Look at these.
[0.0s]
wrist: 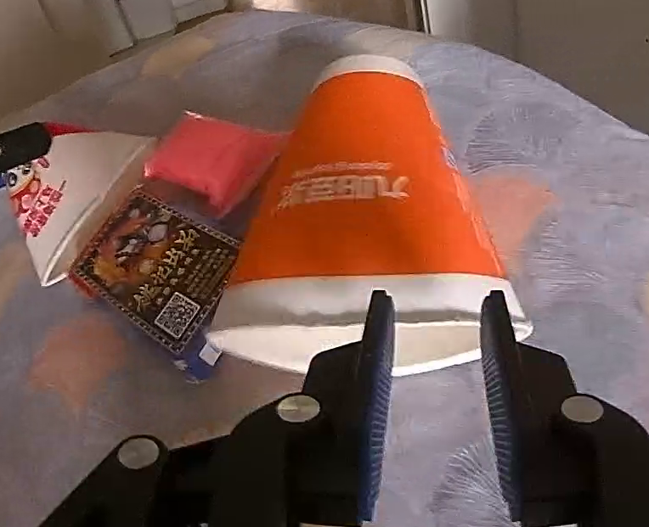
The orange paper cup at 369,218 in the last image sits 155 mm from the camera.
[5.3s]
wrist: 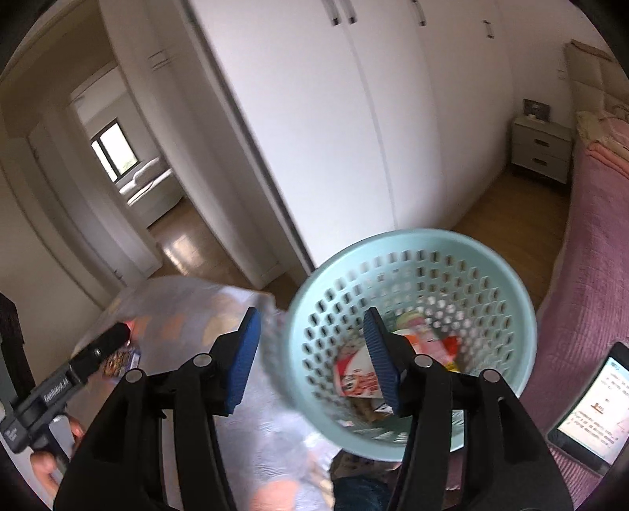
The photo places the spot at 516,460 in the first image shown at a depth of 71 mm.
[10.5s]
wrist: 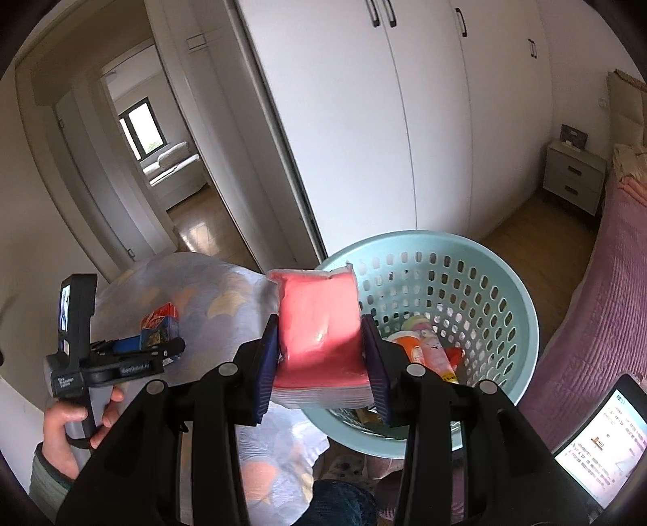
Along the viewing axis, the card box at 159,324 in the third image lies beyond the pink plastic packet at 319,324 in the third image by 154 mm.
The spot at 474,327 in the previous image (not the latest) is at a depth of 279 mm.
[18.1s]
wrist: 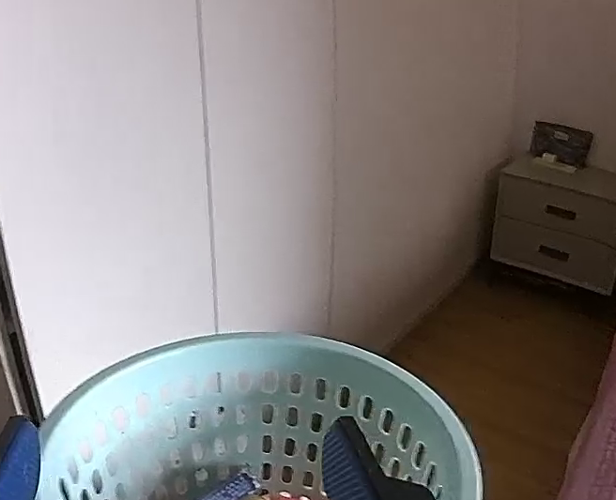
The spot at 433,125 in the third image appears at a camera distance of 644 mm.
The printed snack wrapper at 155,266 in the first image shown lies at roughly 212 mm from the camera.
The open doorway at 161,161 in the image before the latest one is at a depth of 3595 mm.
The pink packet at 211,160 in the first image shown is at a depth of 238 mm.
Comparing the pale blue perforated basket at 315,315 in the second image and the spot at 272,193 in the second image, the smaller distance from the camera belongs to the pale blue perforated basket at 315,315 in the second image.
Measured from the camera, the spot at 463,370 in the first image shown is 174 mm away.
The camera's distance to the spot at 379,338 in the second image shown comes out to 96 mm.
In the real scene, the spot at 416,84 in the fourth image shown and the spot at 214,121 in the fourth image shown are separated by 717 mm, point to point.
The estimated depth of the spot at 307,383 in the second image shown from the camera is 219 mm.
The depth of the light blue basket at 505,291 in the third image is 225 mm.
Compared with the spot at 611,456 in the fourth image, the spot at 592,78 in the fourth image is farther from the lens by 1380 mm.
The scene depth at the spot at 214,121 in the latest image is 835 mm.
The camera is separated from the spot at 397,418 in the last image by 392 mm.
